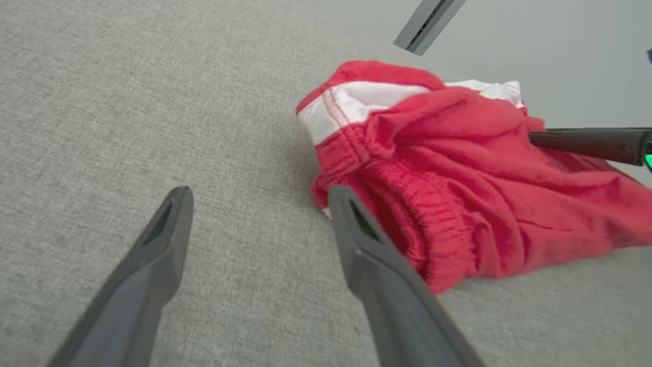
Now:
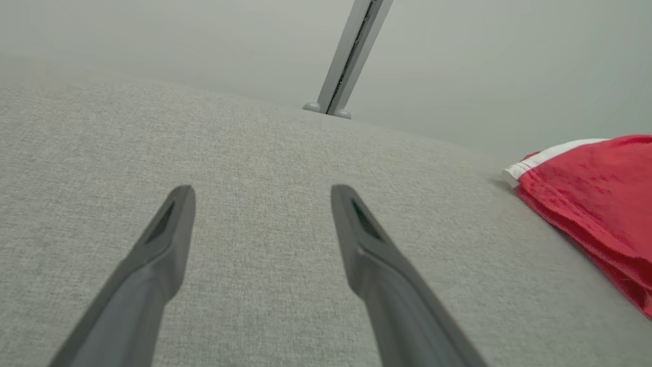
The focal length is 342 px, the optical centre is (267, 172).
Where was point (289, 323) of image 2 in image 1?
hidden
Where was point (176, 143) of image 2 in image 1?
[260, 41]
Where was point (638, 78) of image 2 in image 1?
out of view
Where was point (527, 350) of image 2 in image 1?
[602, 341]
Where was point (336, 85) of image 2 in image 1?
[420, 27]
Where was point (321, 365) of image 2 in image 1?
hidden
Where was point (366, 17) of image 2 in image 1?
out of view
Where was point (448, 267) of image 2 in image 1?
hidden
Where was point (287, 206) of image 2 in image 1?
hidden
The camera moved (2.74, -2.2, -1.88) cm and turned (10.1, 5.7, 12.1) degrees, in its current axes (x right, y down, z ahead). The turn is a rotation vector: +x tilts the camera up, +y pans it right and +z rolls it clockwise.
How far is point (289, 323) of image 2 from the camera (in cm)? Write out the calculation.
Match in image 1: hidden, so can't triangulate
Depth ≈ 17.1 cm
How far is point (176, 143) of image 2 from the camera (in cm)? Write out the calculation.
Match in image 1: (260, 41)
Lens distortion: small
With the camera's turn undone = (260, 41) rotated by (-10.1, -5.7, -12.1) degrees = (207, 113)
Disparity in x = 207 - 176 = 31 px
Pixels from centre = 207 - 267 = -60 px
Depth = (focal length * move right - pixels from centre * move ahead) / disparity = (342 * 2.74 - (-60) * (-1.88)) / 31 = (937.08 - 112.8) / 31 = 824.28 / 31 = 26.6 cm
